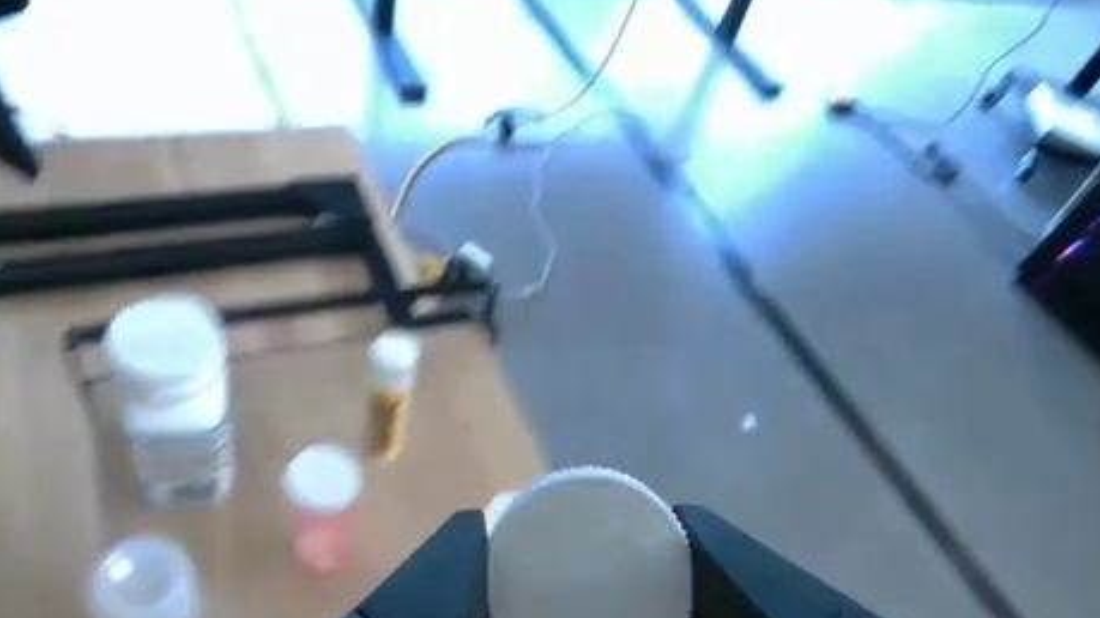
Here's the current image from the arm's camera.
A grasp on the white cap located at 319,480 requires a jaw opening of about 0.028 metres.
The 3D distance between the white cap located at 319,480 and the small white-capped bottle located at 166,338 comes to 0.074 metres.
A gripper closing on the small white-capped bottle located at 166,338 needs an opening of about 0.038 metres.
